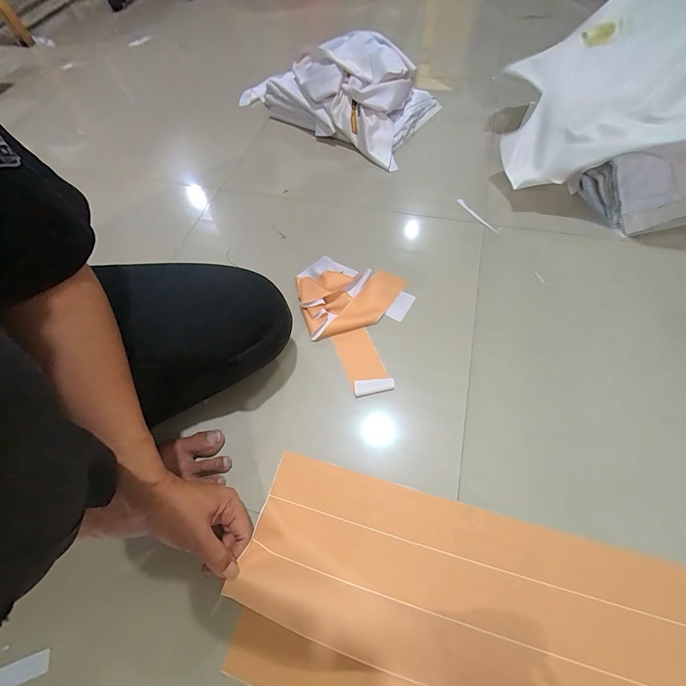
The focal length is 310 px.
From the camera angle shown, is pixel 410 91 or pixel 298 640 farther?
pixel 410 91

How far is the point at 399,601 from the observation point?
0.35 m

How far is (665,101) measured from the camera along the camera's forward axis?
0.59m

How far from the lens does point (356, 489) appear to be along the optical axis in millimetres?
418

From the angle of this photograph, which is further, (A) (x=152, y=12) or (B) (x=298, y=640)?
(A) (x=152, y=12)

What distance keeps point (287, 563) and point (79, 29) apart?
242.3cm

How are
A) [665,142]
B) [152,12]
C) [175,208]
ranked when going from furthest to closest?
[175,208], [152,12], [665,142]

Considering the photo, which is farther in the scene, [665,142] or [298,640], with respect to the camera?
[665,142]

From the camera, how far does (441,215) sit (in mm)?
666

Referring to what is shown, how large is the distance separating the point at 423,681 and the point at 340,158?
3.121ft

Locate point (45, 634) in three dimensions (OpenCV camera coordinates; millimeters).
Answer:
(-339, 332, 357)

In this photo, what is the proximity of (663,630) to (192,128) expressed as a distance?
7.711 feet

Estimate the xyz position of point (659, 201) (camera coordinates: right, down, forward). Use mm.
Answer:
(538, -240, 532)

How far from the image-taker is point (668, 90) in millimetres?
584

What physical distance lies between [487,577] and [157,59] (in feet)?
7.60

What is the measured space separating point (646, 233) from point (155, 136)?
2240 mm

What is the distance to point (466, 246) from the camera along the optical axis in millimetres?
641

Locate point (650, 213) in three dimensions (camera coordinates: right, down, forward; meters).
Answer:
(0.542, -0.229, 0.552)

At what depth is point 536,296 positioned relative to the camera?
1.957 ft

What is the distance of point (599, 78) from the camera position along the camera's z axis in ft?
2.04

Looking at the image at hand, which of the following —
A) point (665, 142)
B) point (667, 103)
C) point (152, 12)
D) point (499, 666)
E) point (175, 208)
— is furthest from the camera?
point (175, 208)

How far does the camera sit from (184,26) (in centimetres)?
142.7

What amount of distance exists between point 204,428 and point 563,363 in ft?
2.15
